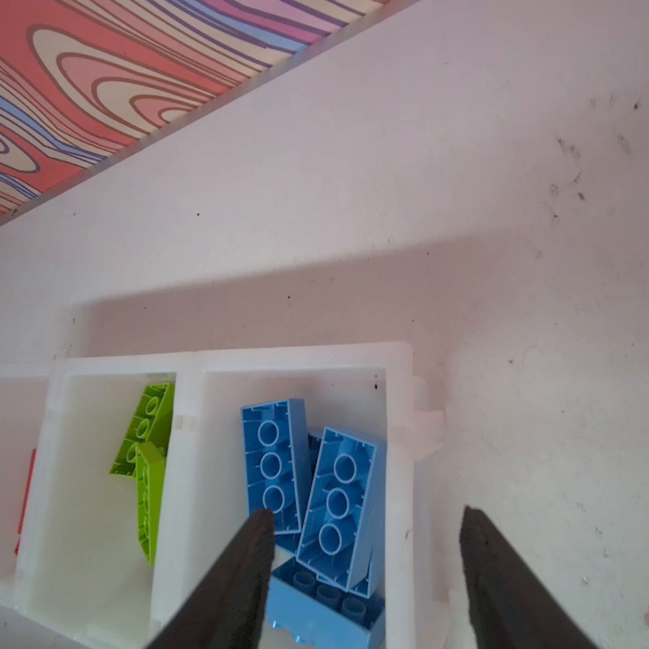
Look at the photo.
(1) Suppose the image is a map with north at the top. Is the lime green lego seen at x=150, y=471 north of the blue lego seen at x=330, y=618?
Solution: Yes
(2) Cropping away the upper part of the picture bit by bit, which of the blue lego seen at x=330, y=618 or the lime green lego seen at x=150, y=471 is the last to remain?
Solution: The blue lego
(3) Is this statement false or true: the blue lego seen at x=330, y=618 is not to the right of the lime green lego seen at x=150, y=471?
Solution: False
